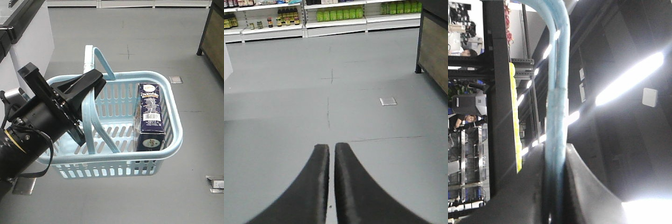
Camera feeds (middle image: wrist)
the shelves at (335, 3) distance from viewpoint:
12.3 feet.
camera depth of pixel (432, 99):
6.7 feet.
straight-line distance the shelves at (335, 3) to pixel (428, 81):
6.9 feet.
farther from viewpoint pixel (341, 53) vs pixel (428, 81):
Pixel (341, 53).
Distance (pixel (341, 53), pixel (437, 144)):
6.2 feet.
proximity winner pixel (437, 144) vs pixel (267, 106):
Pixel (437, 144).
